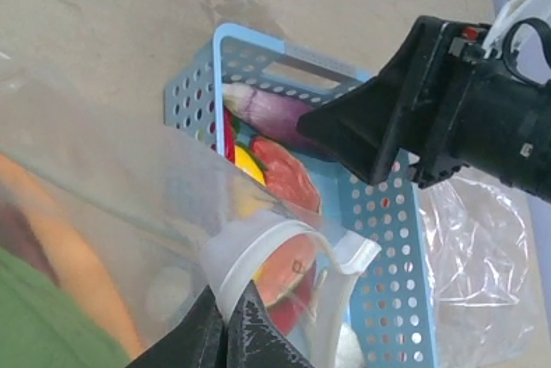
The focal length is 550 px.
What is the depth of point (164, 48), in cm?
43.5
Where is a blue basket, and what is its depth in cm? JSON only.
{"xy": [392, 322], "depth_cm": 47.2}
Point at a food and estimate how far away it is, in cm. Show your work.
Position in the image: (272, 112)
Edge pixels: (270, 137), (286, 95)
Size in pixels = sqrt((286 - 270)**2 + (137 - 95)**2) = 45 px
Actual size ~ 3.7 cm
Depth = focal length * actual size / size in pixels = 550 * 3.7 / 45 = 45.2 cm
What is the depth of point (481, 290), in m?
0.653
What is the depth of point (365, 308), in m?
0.493
